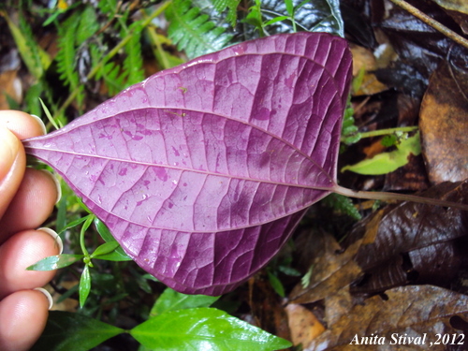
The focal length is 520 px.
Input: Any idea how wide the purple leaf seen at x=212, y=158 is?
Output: The width across the purple leaf seen at x=212, y=158 works out to 3.1 inches.
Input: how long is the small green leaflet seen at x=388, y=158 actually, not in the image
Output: Measured end to end, the small green leaflet seen at x=388, y=158 is approximately 1.2 inches.
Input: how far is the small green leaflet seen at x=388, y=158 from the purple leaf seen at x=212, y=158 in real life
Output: In the real scene, the purple leaf seen at x=212, y=158 and the small green leaflet seen at x=388, y=158 are separated by 3.1 inches, point to point.
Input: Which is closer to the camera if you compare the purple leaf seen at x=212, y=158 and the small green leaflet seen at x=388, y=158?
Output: Of the two, the purple leaf seen at x=212, y=158 and the small green leaflet seen at x=388, y=158, the one nearest the camera is the purple leaf.
